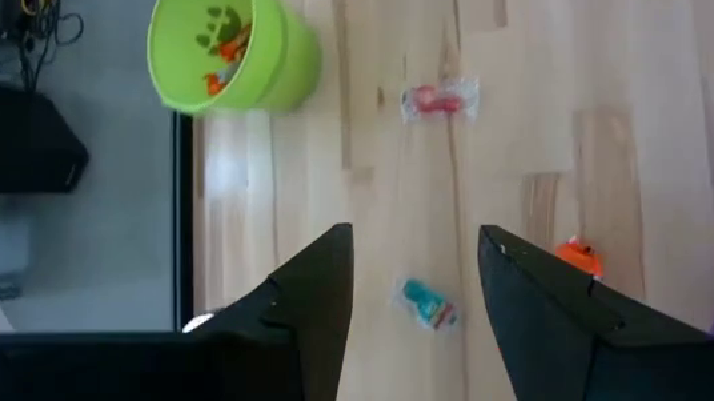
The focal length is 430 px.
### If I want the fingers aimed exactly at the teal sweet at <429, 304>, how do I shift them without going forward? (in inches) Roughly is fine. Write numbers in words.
Right one inch and down eight inches.

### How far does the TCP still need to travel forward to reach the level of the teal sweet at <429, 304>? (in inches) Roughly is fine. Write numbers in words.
Nine inches.

